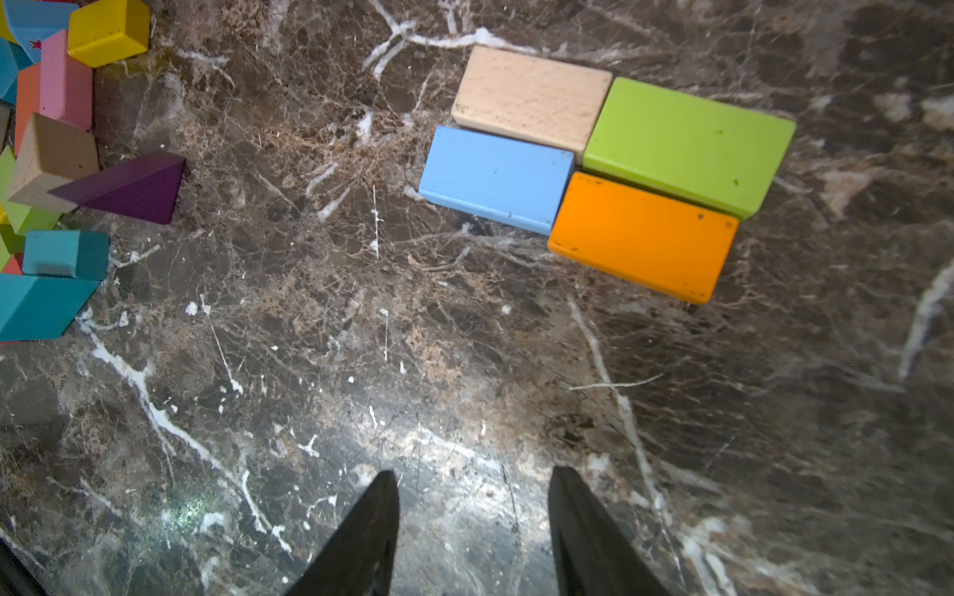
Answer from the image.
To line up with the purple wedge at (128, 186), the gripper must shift left.
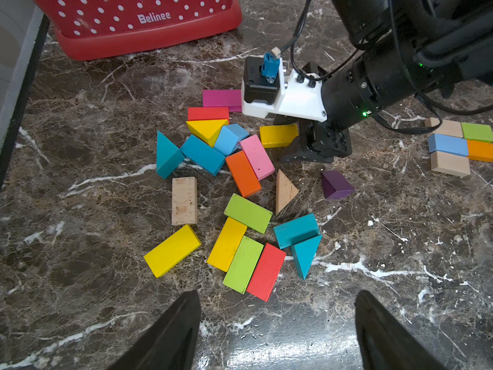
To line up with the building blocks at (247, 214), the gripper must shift left.
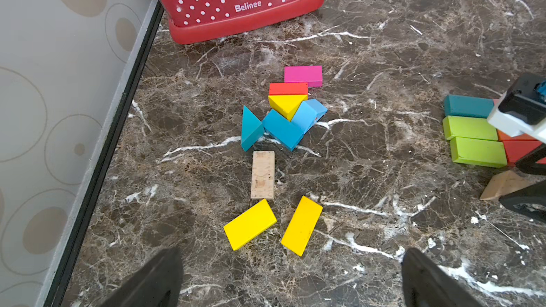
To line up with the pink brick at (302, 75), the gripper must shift right.
